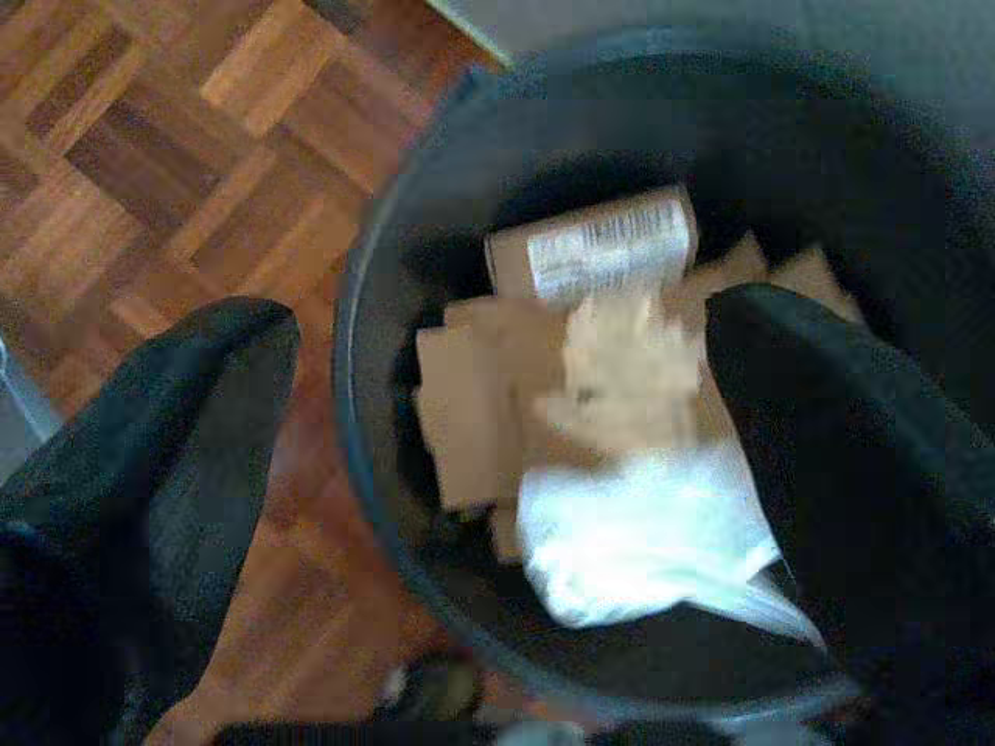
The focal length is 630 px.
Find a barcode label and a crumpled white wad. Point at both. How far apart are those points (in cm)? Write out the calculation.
Barcode label: pixel (600, 250), depth: about 35.0 cm
Crumpled white wad: pixel (636, 538), depth: about 29.6 cm
Offset across the image: about 14.7 cm
Depth offset = 35.0 - 29.6 = 5.4 cm
Total distance = sqrt(offset across the image^2 + depth offset^2) = sqrt(14.7^2 + 5.4^2) = 15.7 cm
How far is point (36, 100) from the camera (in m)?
0.672
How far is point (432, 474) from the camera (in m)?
0.329
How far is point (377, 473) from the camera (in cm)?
27.6
